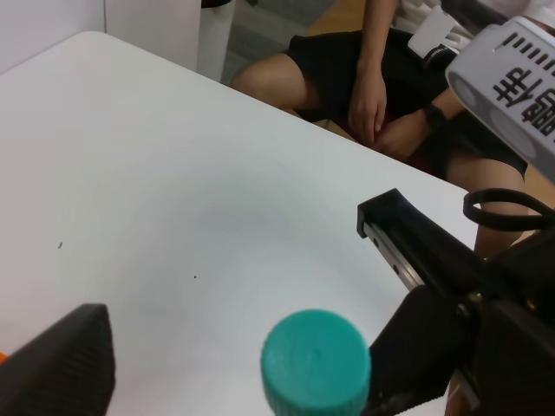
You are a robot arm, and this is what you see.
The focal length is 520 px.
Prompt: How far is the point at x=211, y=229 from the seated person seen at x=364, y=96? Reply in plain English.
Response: Best guess: 702 mm.

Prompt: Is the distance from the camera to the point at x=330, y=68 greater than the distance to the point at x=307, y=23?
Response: no

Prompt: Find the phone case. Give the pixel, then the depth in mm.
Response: This image doesn't seem to have a phone case in it.

